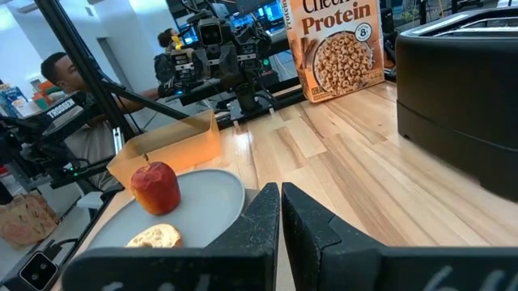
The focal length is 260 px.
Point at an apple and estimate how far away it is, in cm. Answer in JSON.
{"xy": [155, 188], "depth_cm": 42.1}
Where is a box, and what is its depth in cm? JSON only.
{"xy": [333, 27], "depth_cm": 62.7}
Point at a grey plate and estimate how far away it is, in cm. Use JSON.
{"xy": [209, 209], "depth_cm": 41.7}
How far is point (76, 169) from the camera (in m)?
0.801
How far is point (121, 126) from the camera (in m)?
0.732
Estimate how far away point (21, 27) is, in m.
3.046
